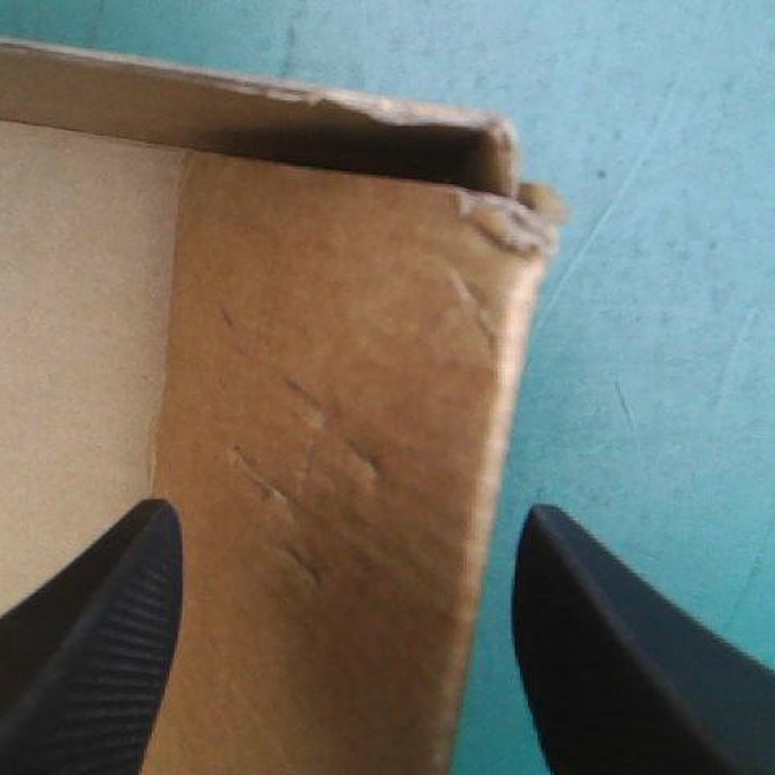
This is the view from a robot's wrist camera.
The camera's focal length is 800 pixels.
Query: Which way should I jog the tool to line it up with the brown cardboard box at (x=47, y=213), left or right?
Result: The answer is left.
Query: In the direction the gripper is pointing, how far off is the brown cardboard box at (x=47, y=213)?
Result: Still 8.5 centimeters.
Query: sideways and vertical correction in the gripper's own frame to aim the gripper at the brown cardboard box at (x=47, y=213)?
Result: Move the gripper 7.0 centimeters left and 3.7 centimeters up.
